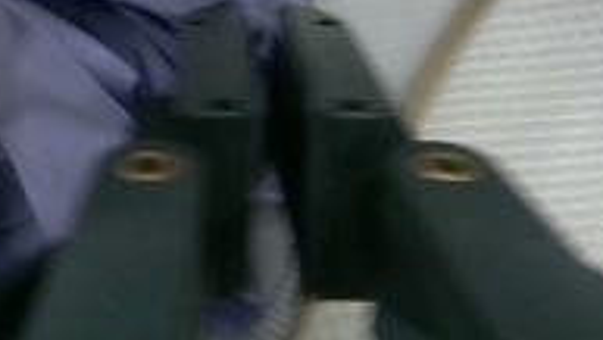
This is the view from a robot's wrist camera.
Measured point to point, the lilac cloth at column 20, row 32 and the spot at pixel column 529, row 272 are 10.3 cm apart.
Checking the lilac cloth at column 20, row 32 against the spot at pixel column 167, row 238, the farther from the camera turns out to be the lilac cloth at column 20, row 32.
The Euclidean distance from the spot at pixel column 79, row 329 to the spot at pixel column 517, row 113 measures 15.0 cm.
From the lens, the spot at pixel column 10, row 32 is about 12.4 cm away.
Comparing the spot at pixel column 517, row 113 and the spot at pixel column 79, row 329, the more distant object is the spot at pixel column 517, row 113.
